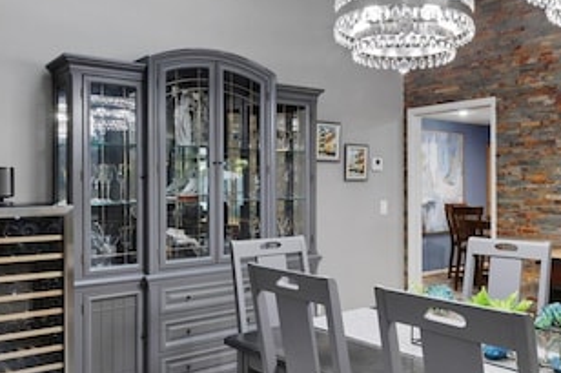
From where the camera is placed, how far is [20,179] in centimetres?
350

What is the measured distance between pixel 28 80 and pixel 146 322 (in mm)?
1578

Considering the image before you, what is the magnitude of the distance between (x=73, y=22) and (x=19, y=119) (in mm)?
675

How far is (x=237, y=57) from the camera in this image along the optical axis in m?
3.75

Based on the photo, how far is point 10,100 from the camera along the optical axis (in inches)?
136

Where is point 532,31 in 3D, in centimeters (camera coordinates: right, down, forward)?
(196, -120, 416)

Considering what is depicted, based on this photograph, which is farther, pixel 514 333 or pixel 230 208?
pixel 230 208

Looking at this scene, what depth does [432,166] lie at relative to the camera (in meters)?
8.16

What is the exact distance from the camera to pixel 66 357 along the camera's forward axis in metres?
3.12

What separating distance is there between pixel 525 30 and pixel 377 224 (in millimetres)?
2053

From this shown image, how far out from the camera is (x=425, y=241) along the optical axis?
823 cm

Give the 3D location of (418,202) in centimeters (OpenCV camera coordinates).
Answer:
(130, 15, 516)

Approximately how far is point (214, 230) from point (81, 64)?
1.24m

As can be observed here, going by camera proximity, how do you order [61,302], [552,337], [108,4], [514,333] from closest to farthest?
[514,333] → [552,337] → [61,302] → [108,4]

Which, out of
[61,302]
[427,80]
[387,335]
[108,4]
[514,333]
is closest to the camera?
[514,333]

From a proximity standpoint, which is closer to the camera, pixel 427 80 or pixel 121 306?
pixel 121 306

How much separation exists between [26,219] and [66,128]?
625 millimetres

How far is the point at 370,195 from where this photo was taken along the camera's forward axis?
4978mm

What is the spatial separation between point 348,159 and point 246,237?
54.3 inches

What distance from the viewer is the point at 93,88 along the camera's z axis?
3.40m

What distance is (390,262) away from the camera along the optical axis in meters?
5.12

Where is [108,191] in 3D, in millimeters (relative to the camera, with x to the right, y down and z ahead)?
(-989, 32, 3494)

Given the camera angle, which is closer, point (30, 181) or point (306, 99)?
point (30, 181)
